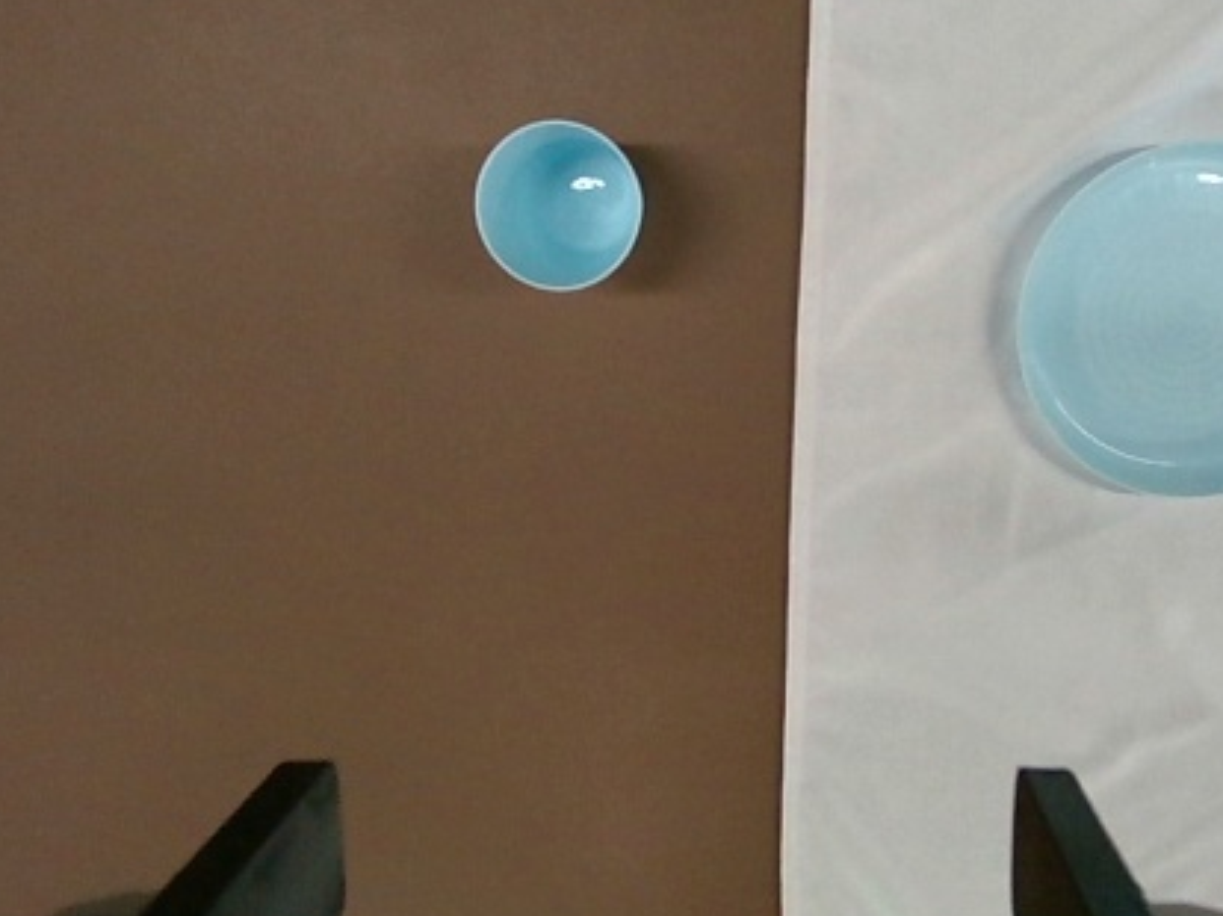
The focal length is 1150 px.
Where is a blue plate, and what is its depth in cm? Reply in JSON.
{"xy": [1194, 329], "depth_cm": 59.6}
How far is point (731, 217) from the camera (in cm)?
59.9
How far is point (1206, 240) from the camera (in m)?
0.59
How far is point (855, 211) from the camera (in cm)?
59.5
